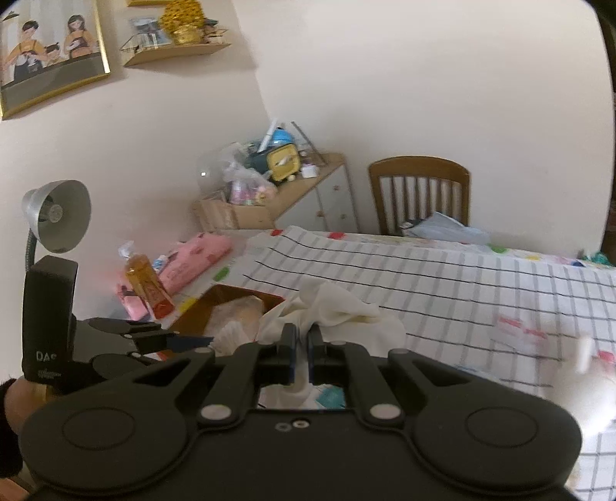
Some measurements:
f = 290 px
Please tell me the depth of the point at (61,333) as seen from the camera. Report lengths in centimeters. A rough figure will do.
13 cm.
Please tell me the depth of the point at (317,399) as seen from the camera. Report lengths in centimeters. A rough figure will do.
33 cm.
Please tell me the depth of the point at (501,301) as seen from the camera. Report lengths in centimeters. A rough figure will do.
38 cm.
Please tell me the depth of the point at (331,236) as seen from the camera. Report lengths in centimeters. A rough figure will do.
70 cm.
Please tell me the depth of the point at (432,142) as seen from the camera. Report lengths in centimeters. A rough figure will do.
101 cm.
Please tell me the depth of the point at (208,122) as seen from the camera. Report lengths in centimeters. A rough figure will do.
100 cm.
